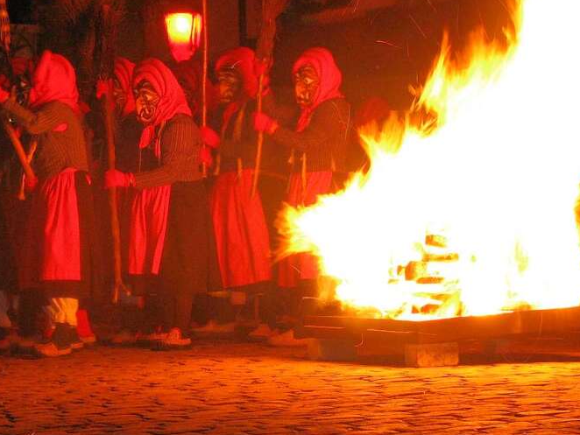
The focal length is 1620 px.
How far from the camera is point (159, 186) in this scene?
39.1ft

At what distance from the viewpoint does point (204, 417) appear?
8.01m

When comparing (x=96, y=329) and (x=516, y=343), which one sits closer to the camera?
(x=516, y=343)

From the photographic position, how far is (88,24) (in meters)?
12.4

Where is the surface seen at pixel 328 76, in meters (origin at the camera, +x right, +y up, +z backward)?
(0.29, 1.06, -12.17)

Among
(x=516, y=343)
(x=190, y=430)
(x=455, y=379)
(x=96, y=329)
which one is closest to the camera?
(x=190, y=430)

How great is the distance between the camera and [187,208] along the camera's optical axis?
11962mm

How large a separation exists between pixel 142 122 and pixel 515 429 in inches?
218

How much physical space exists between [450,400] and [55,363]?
3.54 metres

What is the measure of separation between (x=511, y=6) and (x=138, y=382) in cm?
920

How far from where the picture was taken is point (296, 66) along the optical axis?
12158mm

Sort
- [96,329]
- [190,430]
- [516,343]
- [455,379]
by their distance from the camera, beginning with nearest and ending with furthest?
[190,430], [455,379], [516,343], [96,329]

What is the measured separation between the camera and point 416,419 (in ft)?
25.2

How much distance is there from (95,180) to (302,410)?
217 inches

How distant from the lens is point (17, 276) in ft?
37.8

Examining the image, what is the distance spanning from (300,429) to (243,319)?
6588 millimetres

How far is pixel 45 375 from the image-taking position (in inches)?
402

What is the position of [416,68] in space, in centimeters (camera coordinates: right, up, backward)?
(151, 178, -1936)

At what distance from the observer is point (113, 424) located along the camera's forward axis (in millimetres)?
7900

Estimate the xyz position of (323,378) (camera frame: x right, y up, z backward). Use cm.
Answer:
(20, -95, -965)

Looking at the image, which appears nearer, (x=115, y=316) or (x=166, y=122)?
(x=166, y=122)

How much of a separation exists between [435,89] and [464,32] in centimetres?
640

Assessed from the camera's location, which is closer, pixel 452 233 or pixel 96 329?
pixel 452 233
